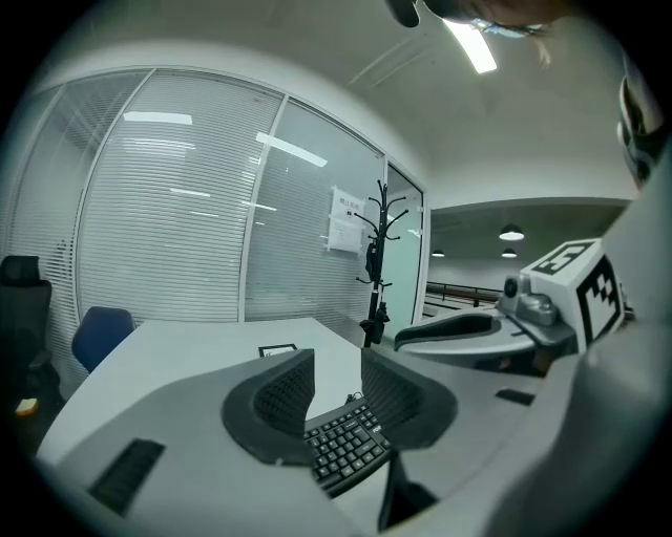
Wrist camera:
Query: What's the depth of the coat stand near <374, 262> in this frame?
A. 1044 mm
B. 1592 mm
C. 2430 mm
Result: A.
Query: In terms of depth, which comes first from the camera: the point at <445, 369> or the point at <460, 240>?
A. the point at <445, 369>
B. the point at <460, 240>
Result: A.
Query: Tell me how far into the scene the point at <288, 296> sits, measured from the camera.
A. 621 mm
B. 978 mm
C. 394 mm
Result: B.
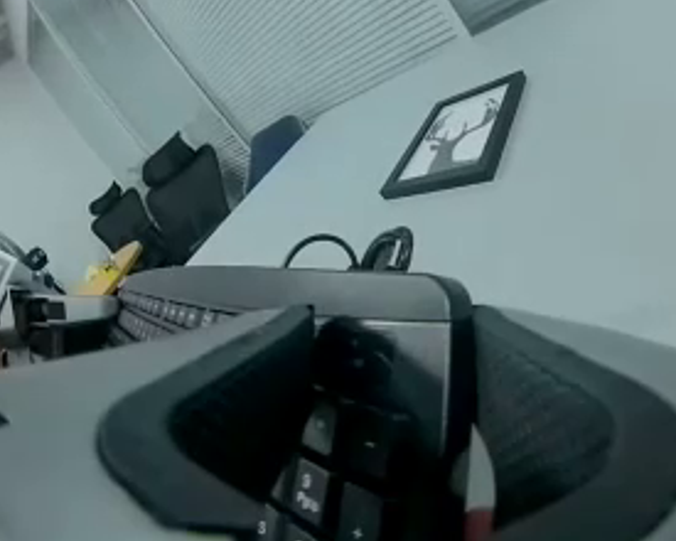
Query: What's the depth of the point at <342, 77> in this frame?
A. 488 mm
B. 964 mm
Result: B.
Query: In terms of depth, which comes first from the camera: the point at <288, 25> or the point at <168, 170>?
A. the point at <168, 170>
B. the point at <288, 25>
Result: B.
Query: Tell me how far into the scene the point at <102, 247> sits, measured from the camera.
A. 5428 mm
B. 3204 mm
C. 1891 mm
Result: B.
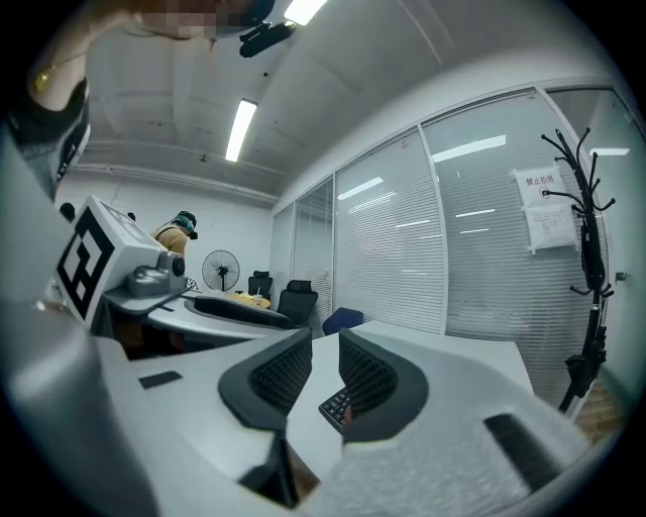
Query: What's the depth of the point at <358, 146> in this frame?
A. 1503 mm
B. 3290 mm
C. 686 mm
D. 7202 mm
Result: A.
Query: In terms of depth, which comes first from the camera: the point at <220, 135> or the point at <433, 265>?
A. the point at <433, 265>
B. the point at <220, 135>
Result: A.
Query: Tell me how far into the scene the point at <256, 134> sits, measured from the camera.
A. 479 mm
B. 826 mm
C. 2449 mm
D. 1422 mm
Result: C.
